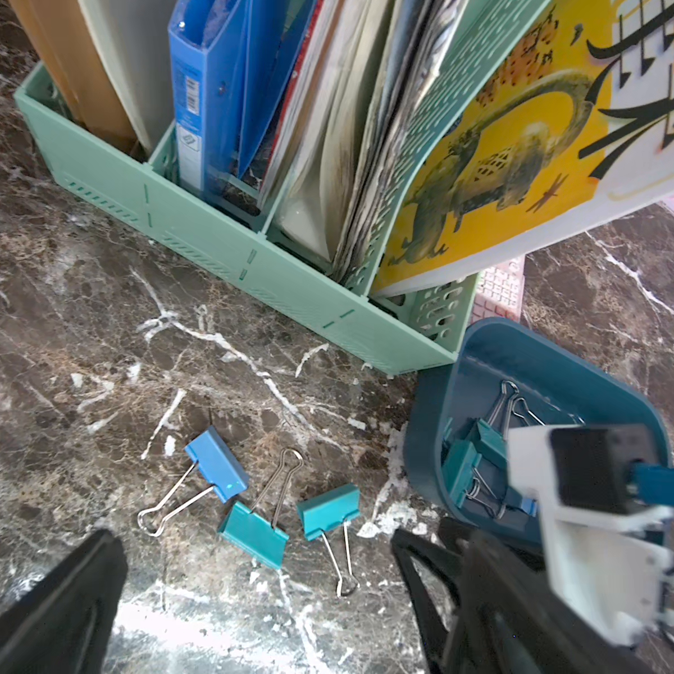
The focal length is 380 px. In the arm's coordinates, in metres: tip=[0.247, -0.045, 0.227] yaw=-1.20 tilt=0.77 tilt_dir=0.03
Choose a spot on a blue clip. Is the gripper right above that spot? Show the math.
Blue clip: at (218, 464)
Spot straight below the gripper: (207, 474)
Offset right in the image ≈ 0.007 m
Offset up in the image ≈ 0.007 m
Image right, in the arm's axes = (cos(yaw), sin(yaw)) = (cos(-1.20), sin(-1.20)) = (0.362, -0.932)
Image up, in the arm's axes = (-sin(yaw), cos(yaw)) = (0.932, 0.362)
Move = offset right * image right + offset up * image up = 0.007 * (0.362, -0.932) + 0.007 * (0.932, 0.362) = (0.009, -0.004) m
Target = tip + move = (0.247, -0.045) + (0.009, -0.004) = (0.256, -0.049) m
Distance to move = sqrt(0.009^2 + (-0.004)^2) = 0.010 m
Lined up (within 0.02 m)? 0.010 < 0.02, so yes
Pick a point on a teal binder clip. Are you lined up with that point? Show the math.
Teal binder clip: at (255, 534)
Spot straight below the gripper: (207, 474)
Offset right in the image ≈ 0.038 m
Offset up in the image ≈ -0.041 m
Image right, in the arm's axes = (cos(yaw), sin(yaw)) = (cos(-1.20), sin(-1.20)) = (0.362, -0.932)
Image up, in the arm's axes = (-sin(yaw), cos(yaw)) = (0.932, 0.362)
Move = offset right * image right + offset up * image up = 0.038 * (0.362, -0.932) + (-0.041) * (0.932, 0.362) = (-0.024, -0.050) m
Target = tip + move = (0.247, -0.045) + (-0.024, -0.050) = (0.223, -0.095) m
Distance to move = sqrt((-0.024)^2 + (-0.050)^2) = 0.055 m
Lined up (within 0.02 m)? 0.055 >= 0.02, so no
